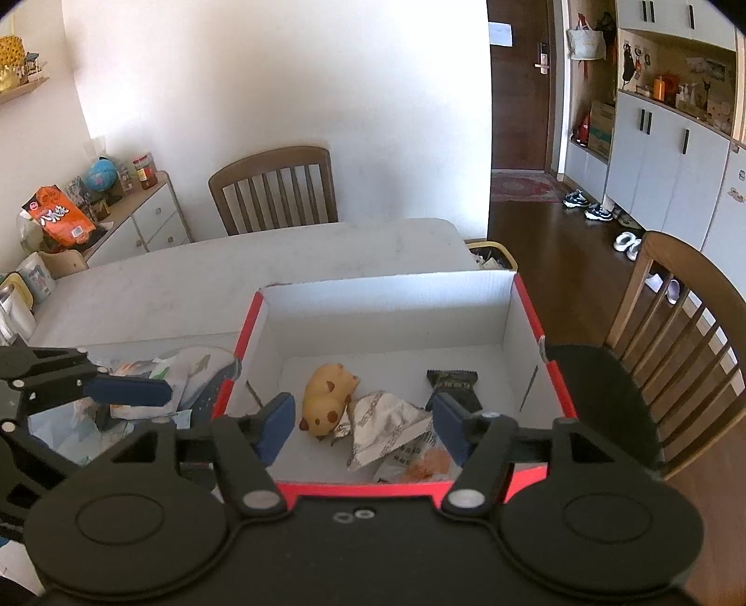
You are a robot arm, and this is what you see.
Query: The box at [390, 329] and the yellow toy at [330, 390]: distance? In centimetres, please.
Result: 10.5 cm
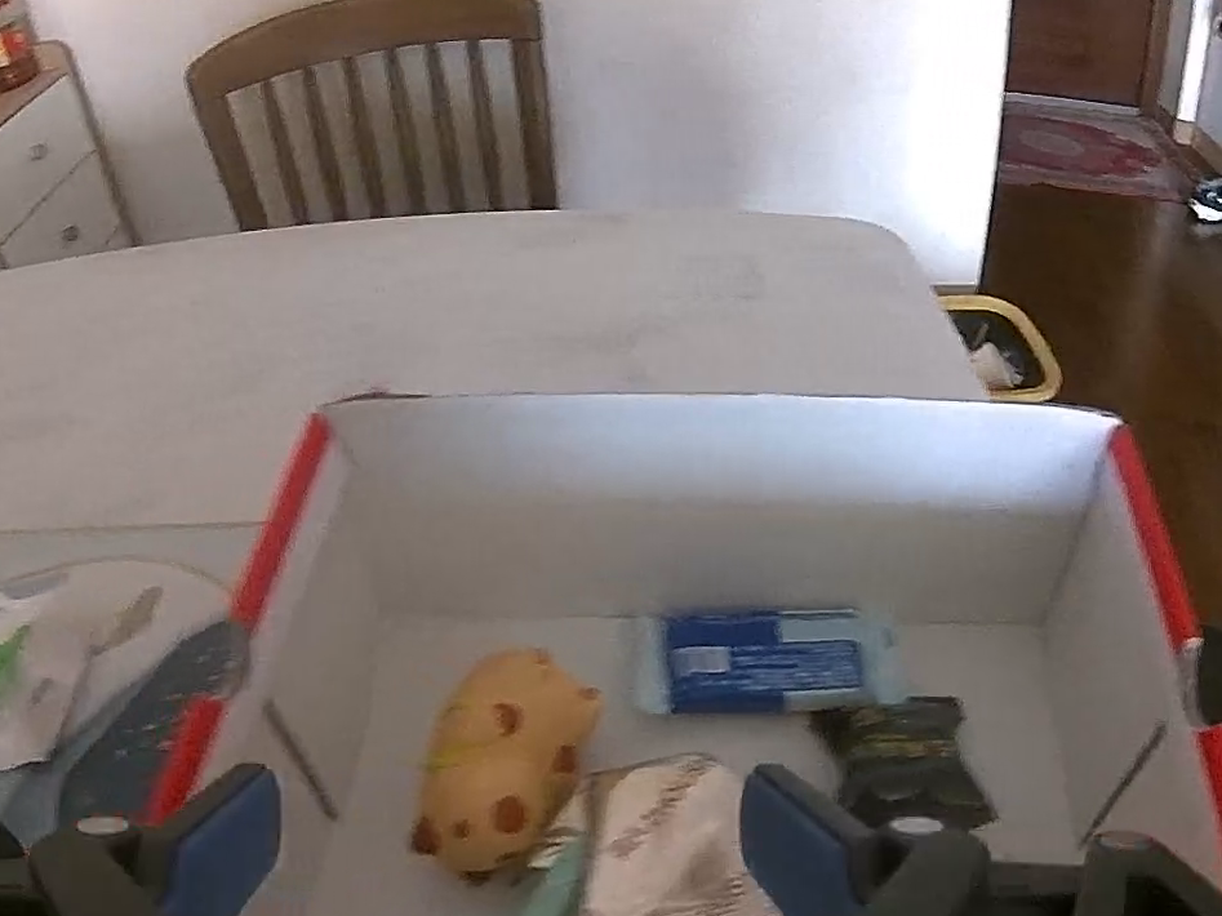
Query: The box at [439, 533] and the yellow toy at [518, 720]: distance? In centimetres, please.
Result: 8.9 cm
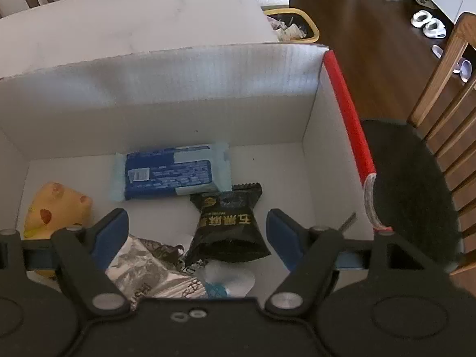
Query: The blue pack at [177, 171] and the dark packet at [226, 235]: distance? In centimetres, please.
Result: 7.4 cm
